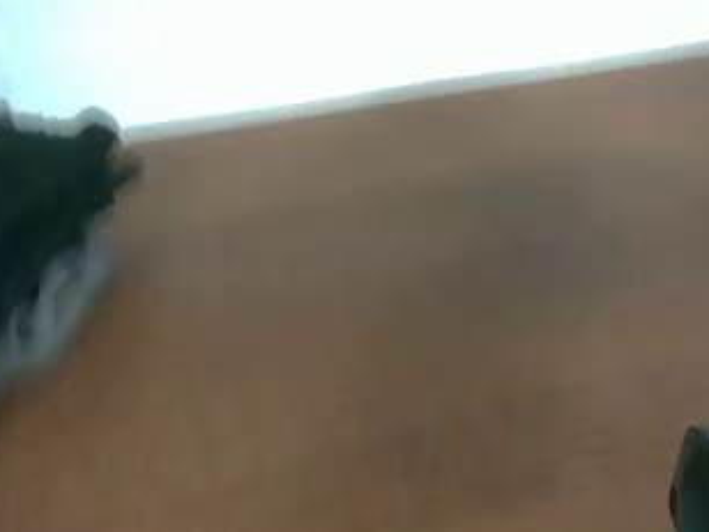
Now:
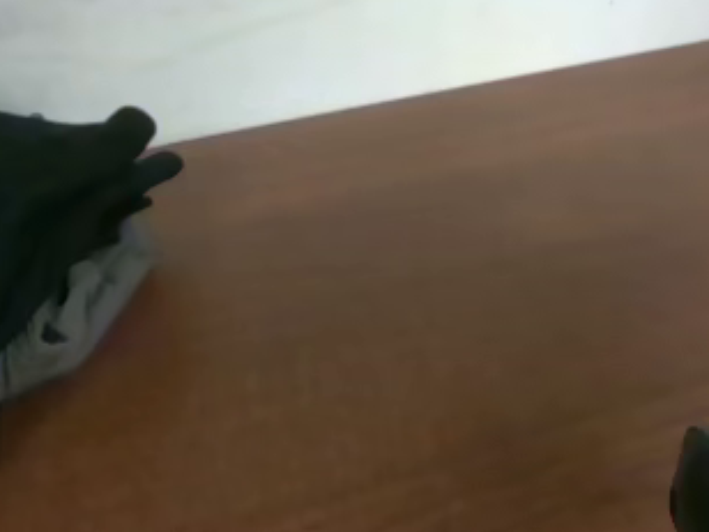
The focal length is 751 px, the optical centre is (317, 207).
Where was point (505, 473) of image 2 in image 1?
[415, 466]
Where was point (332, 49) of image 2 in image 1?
[286, 50]
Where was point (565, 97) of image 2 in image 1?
[498, 106]
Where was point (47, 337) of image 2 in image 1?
[19, 334]
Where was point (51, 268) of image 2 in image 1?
[26, 275]
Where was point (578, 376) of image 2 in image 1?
[484, 381]
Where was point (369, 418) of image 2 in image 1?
[305, 414]
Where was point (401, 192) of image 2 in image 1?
[344, 196]
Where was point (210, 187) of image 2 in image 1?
[167, 181]
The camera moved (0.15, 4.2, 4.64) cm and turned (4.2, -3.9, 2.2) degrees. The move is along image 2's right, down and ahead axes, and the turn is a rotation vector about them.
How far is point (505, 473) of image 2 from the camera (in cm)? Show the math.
In image 1: (415, 466)
Lens distortion: small
Without the rotation = (415, 466) rotated by (-4.2, 3.9, -2.2) degrees = (483, 528)
Parallax in y = 528 - 473 = 55 px
Pixels from centre = 528 - 207 = 321 px
Depth = (focal length * move down - pixels from centre * move ahead) / parallax = (751 * 4.2 - 321 * 4.64) / 55 = (3154.2 - 1489.44) / 55 = 1664.76 / 55 = 30.3 cm
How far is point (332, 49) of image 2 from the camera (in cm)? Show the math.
In image 1: (286, 50)
Lens distortion: small
Without the rotation = (286, 50) rotated by (-4.2, 3.9, -2.2) degrees = (332, 107)
Parallax in y = 107 - 49 = 58 px
Pixels from centre = 107 - 207 = -100 px
Depth = (focal length * move down - pixels from centre * move ahead) / parallax = (751 * 4.2 - (-100) * 4.64) / 58 = (3154.2 - (-464)) / 58 = 3618.2 / 58 = 62.4 cm
